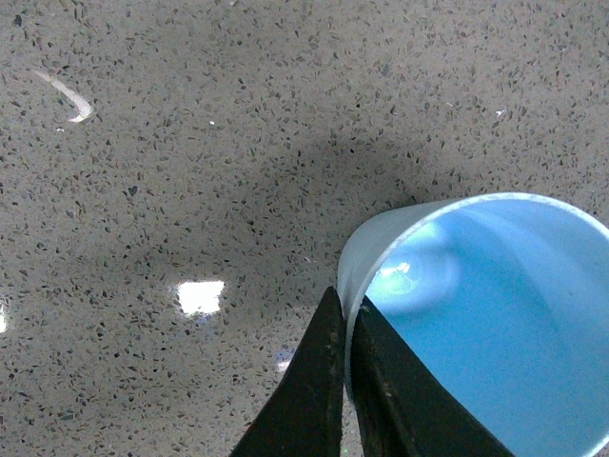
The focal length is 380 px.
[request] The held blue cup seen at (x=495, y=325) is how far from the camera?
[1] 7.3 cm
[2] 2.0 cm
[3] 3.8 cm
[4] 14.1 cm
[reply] [4]
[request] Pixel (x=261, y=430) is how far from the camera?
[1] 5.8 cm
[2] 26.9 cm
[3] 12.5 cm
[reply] [1]
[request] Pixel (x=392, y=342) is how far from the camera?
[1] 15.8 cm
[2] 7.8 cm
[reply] [2]
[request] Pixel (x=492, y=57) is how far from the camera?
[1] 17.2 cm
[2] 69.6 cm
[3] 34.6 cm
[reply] [1]
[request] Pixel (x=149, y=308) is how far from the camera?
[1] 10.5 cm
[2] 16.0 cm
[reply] [2]
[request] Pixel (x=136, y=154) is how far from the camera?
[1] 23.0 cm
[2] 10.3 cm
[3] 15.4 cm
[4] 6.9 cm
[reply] [3]
